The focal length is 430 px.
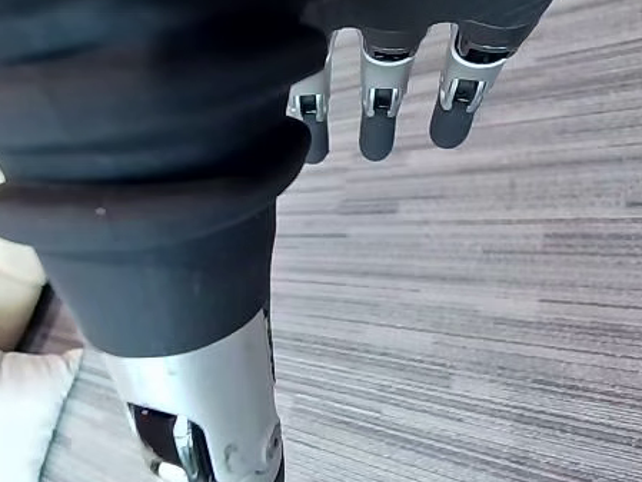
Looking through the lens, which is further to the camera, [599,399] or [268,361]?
[599,399]

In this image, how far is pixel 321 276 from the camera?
77.7 centimetres

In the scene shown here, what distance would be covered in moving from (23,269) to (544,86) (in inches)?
49.76

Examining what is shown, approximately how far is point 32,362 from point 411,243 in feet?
3.072

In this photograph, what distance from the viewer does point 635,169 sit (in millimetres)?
557

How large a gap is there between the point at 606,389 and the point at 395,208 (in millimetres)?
389

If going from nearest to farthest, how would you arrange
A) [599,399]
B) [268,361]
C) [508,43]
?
1. [268,361]
2. [508,43]
3. [599,399]

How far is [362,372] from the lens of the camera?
664 millimetres

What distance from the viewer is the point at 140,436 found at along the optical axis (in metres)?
0.071

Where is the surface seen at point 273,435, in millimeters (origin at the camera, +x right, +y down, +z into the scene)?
(-9, 37, 83)

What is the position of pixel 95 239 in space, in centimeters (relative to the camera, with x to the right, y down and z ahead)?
(-2.8, 0.0, 5.2)

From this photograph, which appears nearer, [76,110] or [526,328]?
[76,110]

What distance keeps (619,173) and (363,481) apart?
0.529 meters

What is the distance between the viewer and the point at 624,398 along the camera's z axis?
1.575 feet

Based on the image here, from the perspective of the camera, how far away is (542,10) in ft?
0.280

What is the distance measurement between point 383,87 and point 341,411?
0.583m

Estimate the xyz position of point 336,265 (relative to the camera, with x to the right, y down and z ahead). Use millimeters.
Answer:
(27, 43, 769)

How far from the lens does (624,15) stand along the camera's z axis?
64.3 centimetres

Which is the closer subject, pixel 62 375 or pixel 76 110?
pixel 76 110

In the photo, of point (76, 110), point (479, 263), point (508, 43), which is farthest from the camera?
point (479, 263)

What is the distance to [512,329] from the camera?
0.568 m

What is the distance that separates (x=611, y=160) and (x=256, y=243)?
0.652 m

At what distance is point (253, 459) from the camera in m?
0.078
